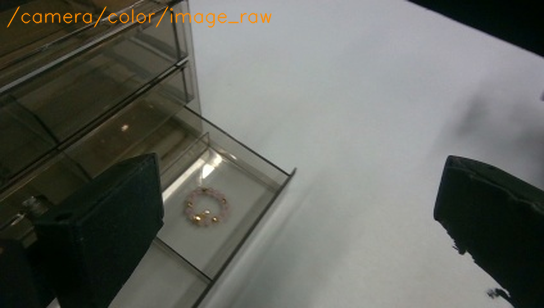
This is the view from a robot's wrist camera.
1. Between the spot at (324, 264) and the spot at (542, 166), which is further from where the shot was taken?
The spot at (542, 166), by depth.
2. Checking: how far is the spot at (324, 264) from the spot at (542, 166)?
Roughly 22.9cm in a straight line.
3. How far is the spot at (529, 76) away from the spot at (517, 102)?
Somewhere around 6.4cm.
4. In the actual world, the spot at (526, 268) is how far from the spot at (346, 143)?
17.5cm
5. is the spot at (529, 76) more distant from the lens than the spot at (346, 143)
Yes.
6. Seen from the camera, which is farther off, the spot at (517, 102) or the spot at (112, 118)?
the spot at (517, 102)
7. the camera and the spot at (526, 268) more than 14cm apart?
No.
